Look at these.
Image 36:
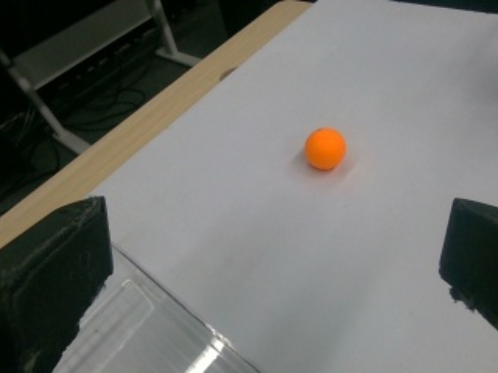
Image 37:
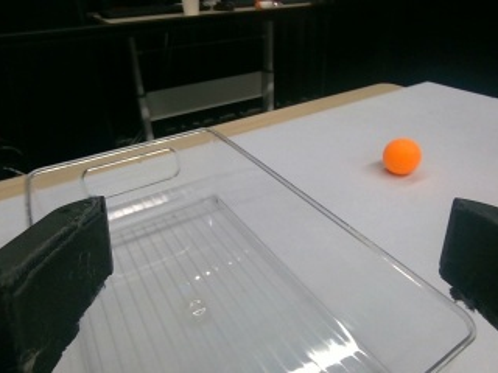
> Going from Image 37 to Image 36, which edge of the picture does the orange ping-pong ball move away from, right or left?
Right
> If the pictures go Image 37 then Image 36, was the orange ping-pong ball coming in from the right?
Yes
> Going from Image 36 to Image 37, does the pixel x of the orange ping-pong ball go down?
No
